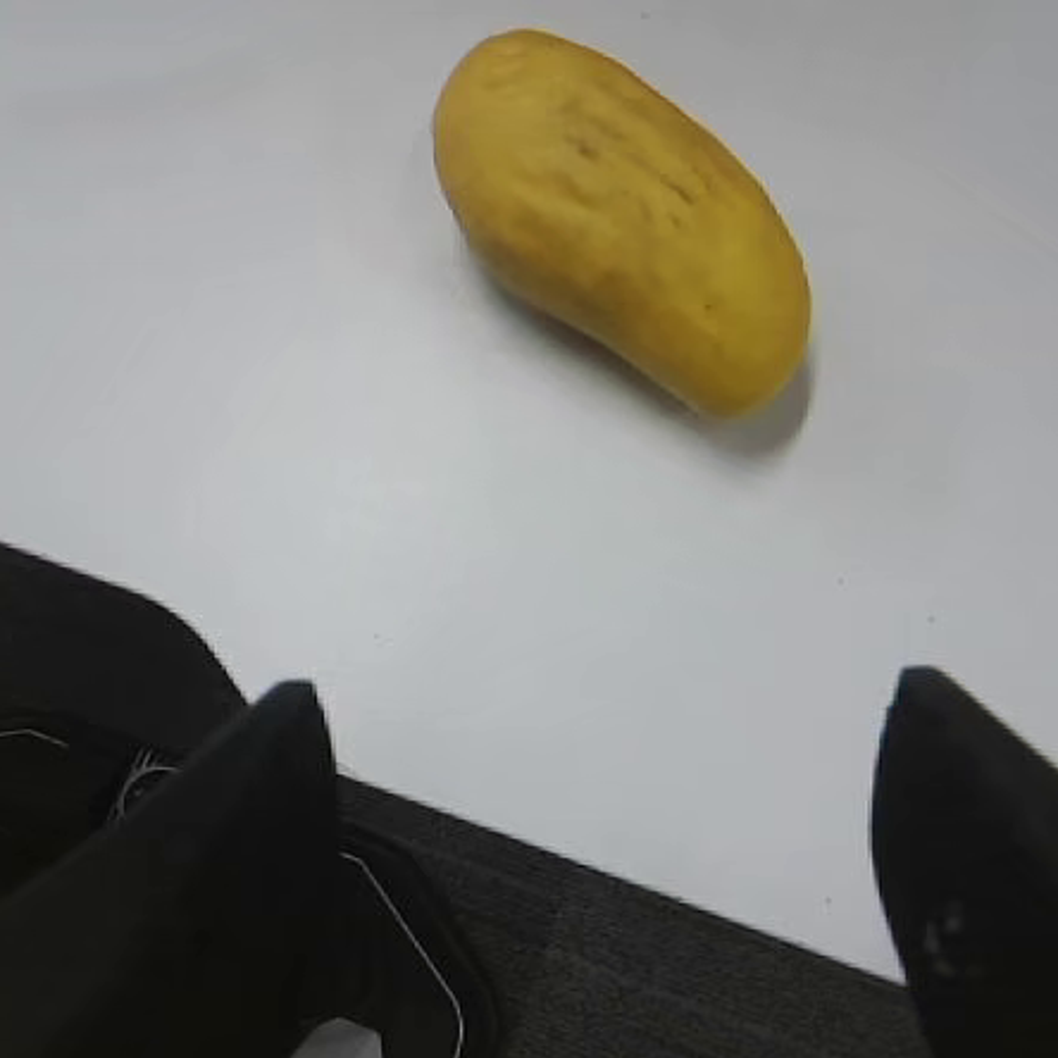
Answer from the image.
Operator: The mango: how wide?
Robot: 58 mm
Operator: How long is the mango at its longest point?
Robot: 111 mm
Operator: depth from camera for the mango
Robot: 269 mm
